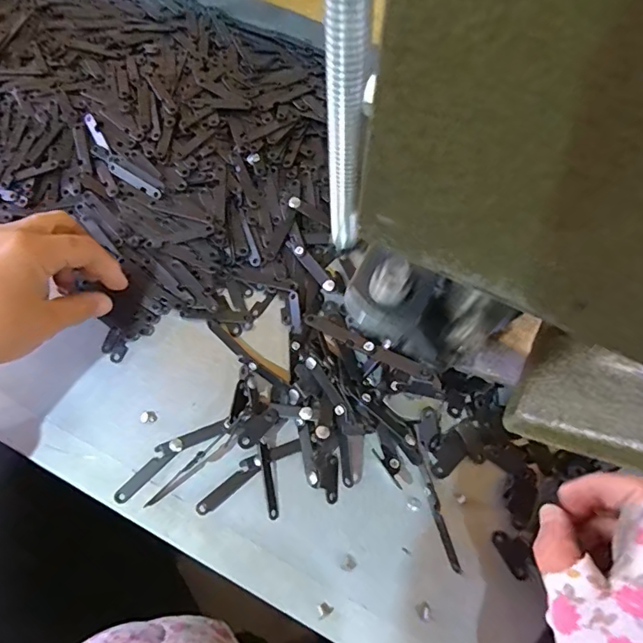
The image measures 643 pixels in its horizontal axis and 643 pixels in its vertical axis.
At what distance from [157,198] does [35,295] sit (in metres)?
0.130

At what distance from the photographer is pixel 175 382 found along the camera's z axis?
0.342m

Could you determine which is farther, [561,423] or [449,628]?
[449,628]

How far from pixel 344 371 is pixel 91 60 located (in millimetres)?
353

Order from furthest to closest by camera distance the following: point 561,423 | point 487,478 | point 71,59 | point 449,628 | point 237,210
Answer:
point 71,59
point 237,210
point 487,478
point 449,628
point 561,423

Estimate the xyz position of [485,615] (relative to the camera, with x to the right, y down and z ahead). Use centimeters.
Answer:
(9.6, 17.3, 29.4)

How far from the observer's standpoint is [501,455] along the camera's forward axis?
0.322 m

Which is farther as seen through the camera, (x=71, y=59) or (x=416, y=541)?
(x=71, y=59)

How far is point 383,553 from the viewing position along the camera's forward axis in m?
0.305

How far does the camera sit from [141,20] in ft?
1.480

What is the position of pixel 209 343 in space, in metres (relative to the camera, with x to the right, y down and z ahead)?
(-0.078, 0.015, 0.349)

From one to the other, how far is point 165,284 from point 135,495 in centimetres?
14.5

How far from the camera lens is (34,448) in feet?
1.077

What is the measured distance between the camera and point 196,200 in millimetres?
380

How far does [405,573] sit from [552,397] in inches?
7.47

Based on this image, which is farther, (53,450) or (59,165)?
(59,165)

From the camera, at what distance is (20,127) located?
0.406 meters

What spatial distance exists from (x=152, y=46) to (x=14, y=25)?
0.421 ft

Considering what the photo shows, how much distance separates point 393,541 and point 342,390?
0.097 metres

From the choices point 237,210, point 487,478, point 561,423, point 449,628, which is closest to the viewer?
point 561,423

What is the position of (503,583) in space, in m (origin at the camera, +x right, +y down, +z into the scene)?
(0.109, 0.157, 0.299)

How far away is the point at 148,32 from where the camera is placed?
44.5 cm

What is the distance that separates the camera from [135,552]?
50.3 centimetres
